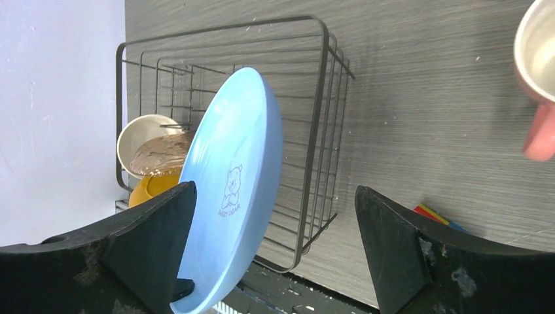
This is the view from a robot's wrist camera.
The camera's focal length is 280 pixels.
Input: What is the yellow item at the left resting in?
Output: A dark wire rack
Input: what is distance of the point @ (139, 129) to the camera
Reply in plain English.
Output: Roughly 469 mm.
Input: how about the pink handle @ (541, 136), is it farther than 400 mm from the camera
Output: nope
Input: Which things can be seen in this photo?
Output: A light blue plate with a small animal drawing, a dark wire rack holding white, brown and yellow items, part of a white item with a pink handle, a small colourful object, and black gripper fingers on a grey wood-look surface.
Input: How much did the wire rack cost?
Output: The photo can't show that
